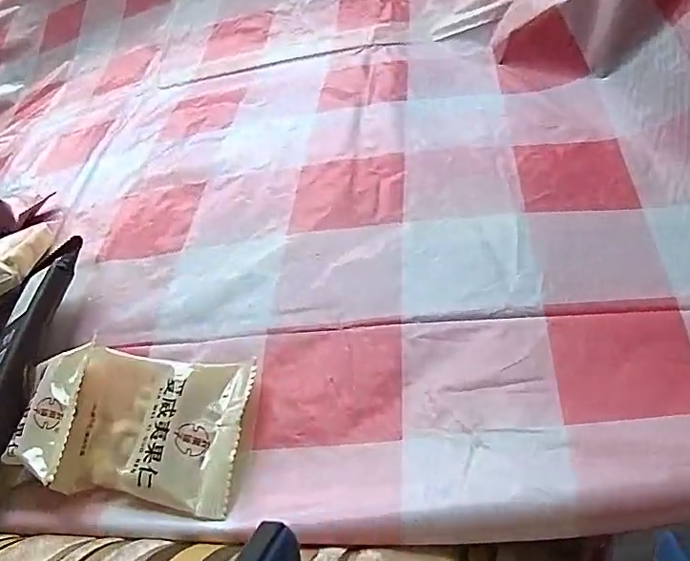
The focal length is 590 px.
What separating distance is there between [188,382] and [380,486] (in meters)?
0.083

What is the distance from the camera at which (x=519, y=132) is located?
0.302m

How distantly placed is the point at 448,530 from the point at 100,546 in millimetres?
119

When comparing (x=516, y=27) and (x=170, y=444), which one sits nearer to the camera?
(x=170, y=444)

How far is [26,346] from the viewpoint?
0.236 m

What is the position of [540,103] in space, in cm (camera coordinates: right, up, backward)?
(10.7, 10.6, -31.7)

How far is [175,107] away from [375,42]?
14.9 cm

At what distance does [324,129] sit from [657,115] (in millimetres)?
185

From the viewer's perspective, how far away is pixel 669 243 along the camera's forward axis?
0.230 meters

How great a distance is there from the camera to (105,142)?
399 millimetres

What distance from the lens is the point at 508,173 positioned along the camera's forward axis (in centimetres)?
28.0

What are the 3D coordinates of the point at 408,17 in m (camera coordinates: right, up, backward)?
(0.038, 0.199, -0.412)

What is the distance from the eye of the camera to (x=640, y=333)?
20.4 cm

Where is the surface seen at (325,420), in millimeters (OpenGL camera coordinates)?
(-8, -50, -209)

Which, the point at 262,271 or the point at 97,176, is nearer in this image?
the point at 262,271

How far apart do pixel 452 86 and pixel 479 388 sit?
214 mm

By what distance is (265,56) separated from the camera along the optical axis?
42.3 centimetres

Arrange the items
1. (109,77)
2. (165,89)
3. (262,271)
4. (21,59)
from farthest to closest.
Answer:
(21,59) → (109,77) → (165,89) → (262,271)

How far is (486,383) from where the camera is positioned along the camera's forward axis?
0.669 ft

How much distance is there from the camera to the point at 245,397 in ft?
0.693

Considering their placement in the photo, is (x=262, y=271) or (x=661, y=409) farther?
(x=262, y=271)

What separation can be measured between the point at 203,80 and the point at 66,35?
0.250 m

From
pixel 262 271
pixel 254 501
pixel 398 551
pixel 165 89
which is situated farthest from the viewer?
pixel 165 89
